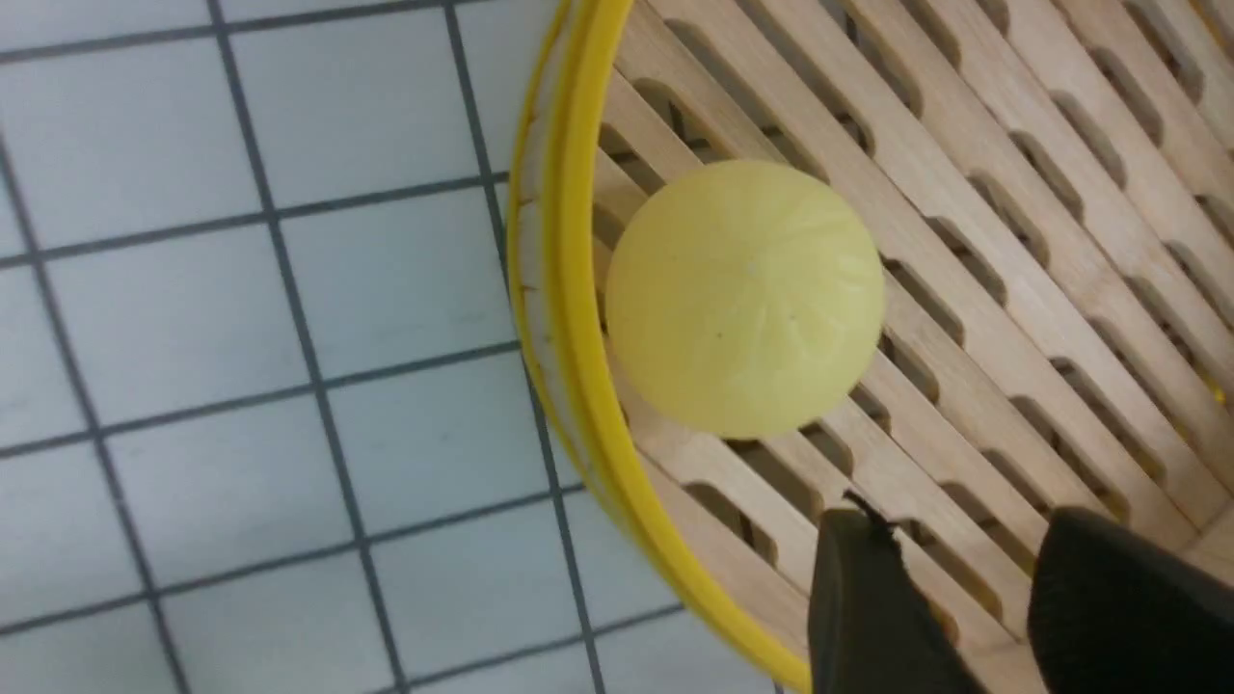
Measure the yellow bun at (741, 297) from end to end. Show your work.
Physical size ≈ 5.4 cm
Edge pixels: (611, 260), (878, 336)
Apparent size = √((878 - 611)² + (336 - 260)²) = 278 px
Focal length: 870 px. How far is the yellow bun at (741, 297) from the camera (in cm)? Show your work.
Depth = focal length · physical size / apparent size = 870 · 5.4 / 278 = 16.9 cm
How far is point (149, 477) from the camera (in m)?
0.199
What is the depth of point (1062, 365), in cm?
22.5
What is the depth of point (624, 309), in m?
0.162
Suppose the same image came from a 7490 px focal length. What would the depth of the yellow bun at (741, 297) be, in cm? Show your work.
Depth = focal length · physical size / apparent size = 7490 · 5.4 / 278 = 145.5 cm
